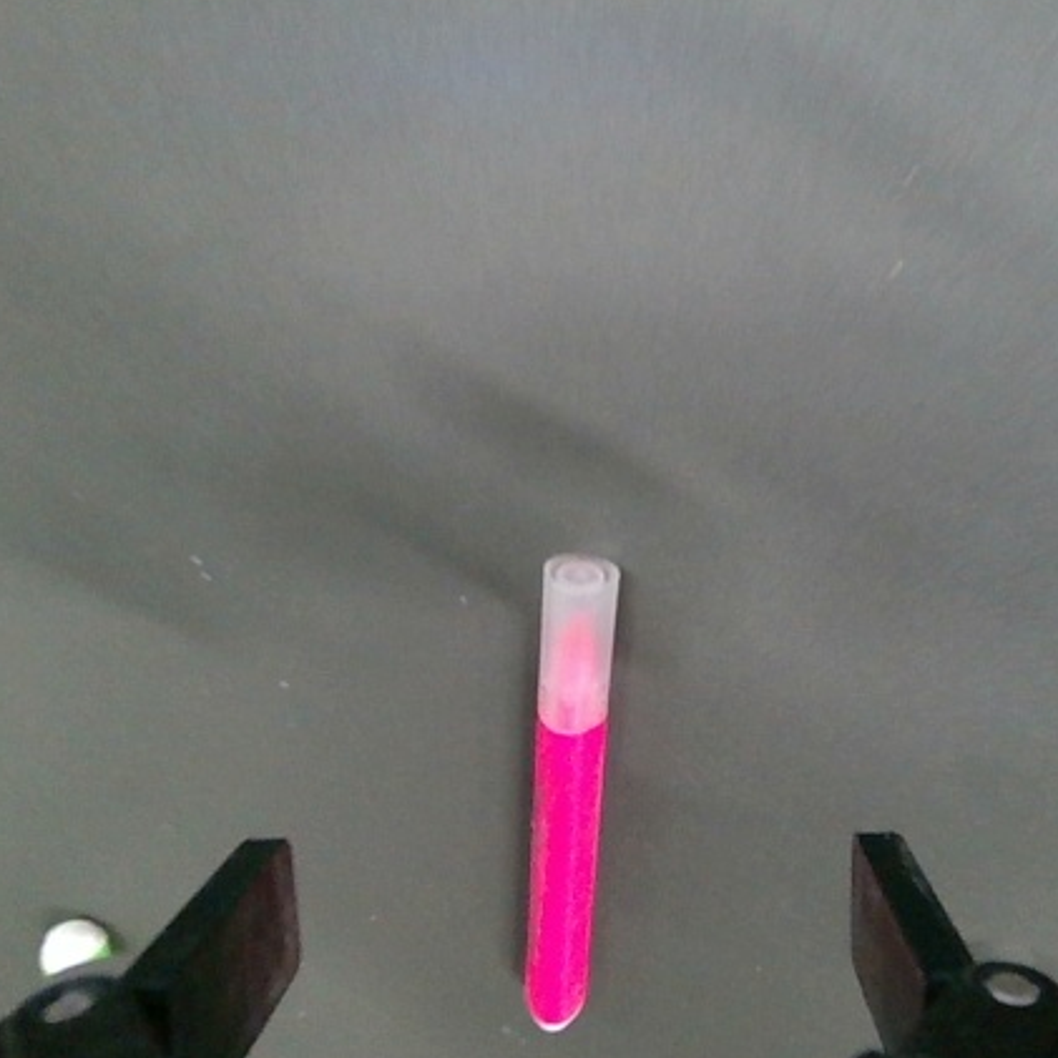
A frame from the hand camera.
Before I do anything, I need to know how wide the pink marker is.
1.5 cm.
